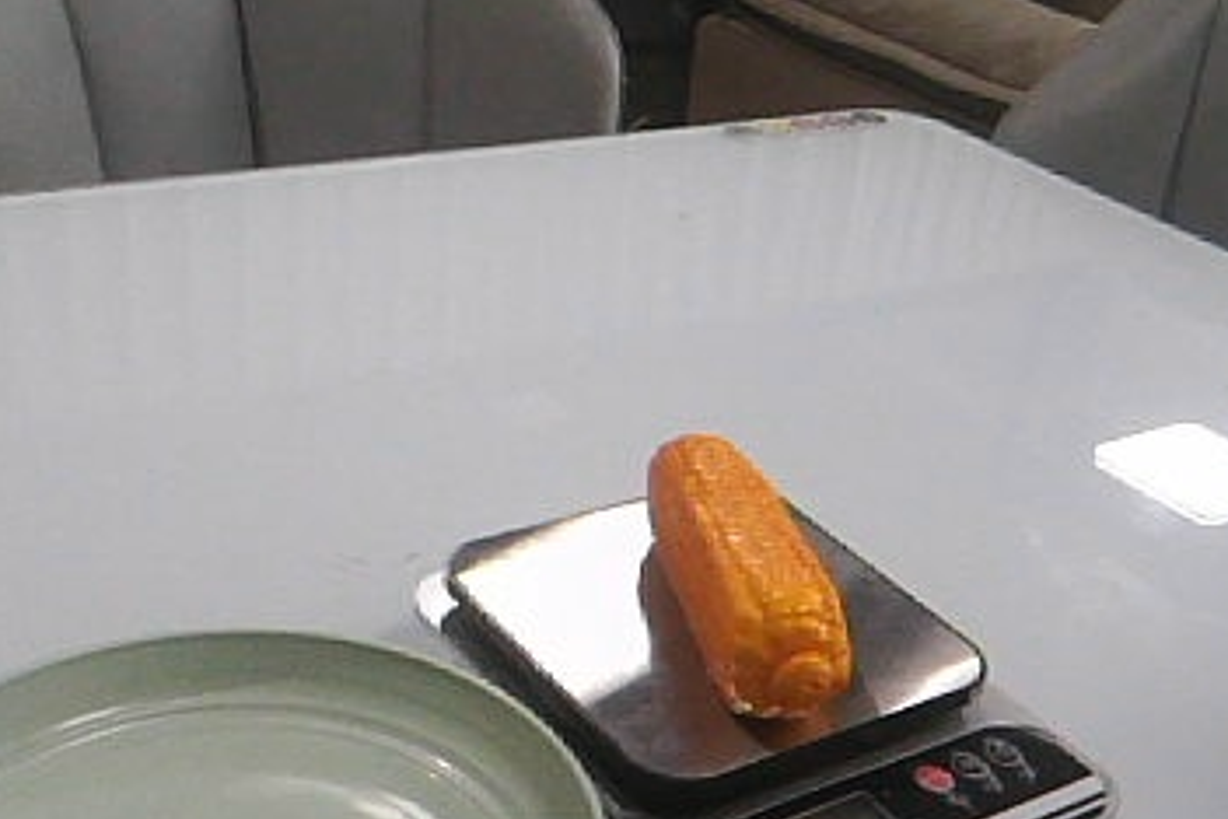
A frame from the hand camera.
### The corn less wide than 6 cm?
Yes.

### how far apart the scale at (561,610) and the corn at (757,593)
7.7 cm.

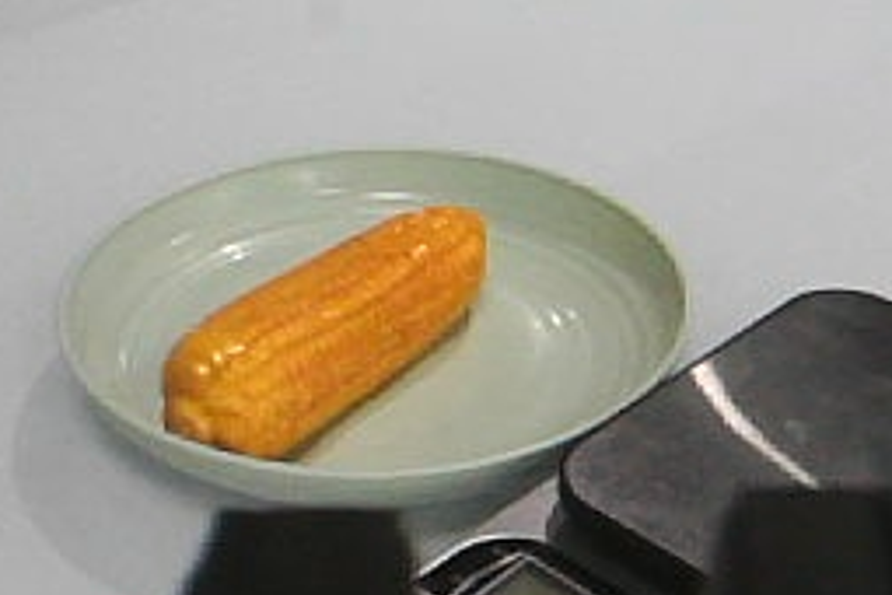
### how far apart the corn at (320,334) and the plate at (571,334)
9.9 cm.

